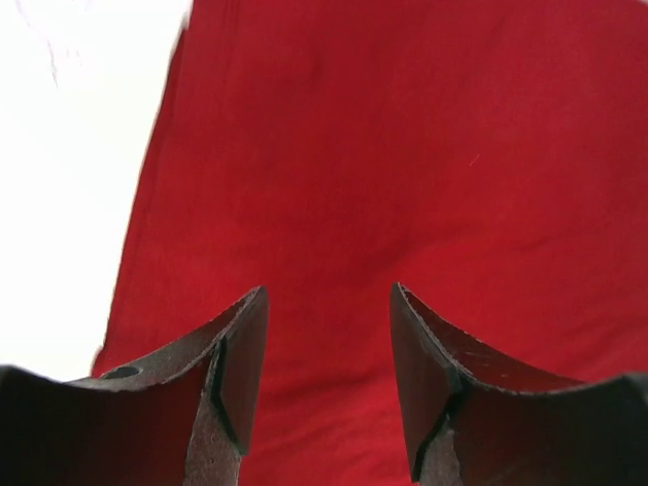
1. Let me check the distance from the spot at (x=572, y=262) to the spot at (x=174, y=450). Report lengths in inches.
About 14 inches, straight-line.
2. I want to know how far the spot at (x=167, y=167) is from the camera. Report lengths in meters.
I'd say 0.25 meters.
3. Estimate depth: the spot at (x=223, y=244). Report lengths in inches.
Depth: 11 inches.
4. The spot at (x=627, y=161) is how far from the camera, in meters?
Somewhere near 0.33 meters.
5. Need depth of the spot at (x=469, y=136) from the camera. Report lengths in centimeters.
Approximately 29 centimeters.
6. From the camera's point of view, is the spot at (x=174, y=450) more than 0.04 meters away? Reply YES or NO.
YES
